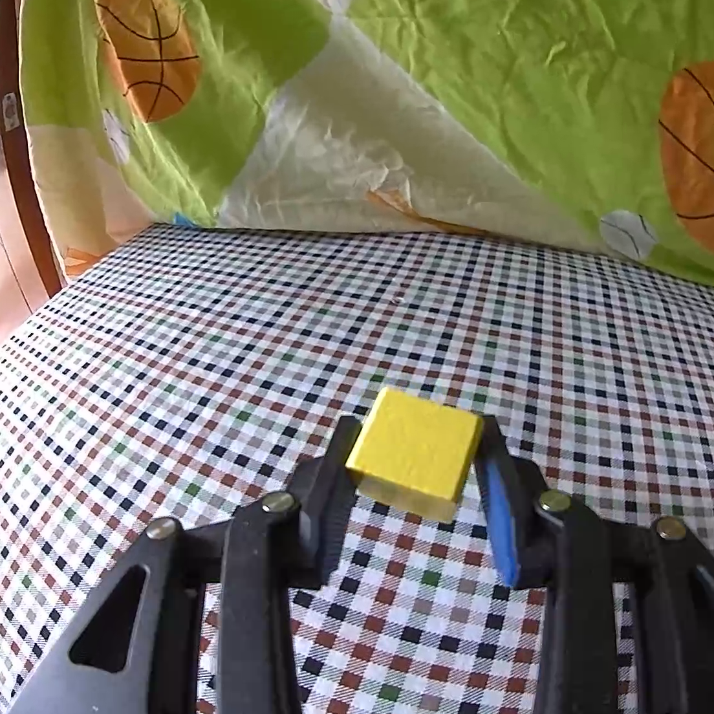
1. If you ran np.flipud on the photo, which side would the checked cloth near [174, 382] appear on, right or left?
left
2. If you were moving the checked cloth near [174, 382] instead, would you move it right or left, as the camera sees it, to put it dead centre?
right
